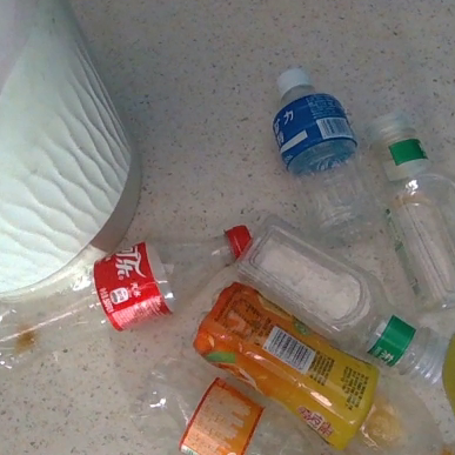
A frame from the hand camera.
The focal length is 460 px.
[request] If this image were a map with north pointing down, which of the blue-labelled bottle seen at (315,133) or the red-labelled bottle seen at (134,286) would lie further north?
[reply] the red-labelled bottle
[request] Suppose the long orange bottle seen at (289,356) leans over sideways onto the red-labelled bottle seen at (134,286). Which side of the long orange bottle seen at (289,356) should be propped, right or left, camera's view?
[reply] left
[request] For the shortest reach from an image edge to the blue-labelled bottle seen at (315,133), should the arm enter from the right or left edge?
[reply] right
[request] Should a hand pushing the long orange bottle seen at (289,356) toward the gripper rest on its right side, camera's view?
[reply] yes
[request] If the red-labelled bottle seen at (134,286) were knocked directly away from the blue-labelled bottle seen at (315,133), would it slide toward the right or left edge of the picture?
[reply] left
